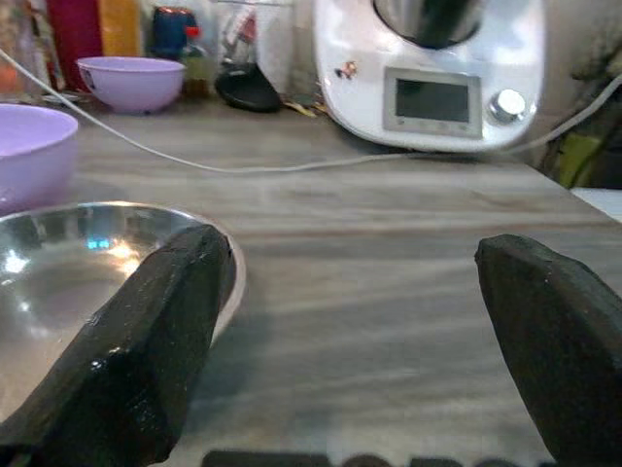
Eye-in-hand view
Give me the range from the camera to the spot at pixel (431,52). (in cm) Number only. 49.8
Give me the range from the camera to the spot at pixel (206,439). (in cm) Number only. 13.8
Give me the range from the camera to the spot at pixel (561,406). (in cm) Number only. 6.9
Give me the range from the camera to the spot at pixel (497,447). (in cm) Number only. 14.3
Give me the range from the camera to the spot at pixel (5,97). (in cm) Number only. 44.3
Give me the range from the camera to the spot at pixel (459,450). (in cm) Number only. 14.1
